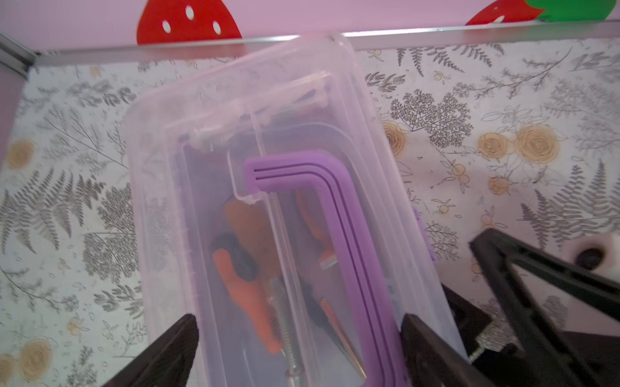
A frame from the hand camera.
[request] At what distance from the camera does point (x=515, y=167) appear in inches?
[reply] 8.6
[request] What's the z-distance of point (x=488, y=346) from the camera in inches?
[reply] 7.6
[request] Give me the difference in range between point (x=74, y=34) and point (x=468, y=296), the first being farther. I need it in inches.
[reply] 4.0
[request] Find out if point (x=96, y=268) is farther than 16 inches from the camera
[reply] no
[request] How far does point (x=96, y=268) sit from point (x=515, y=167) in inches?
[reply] 18.2
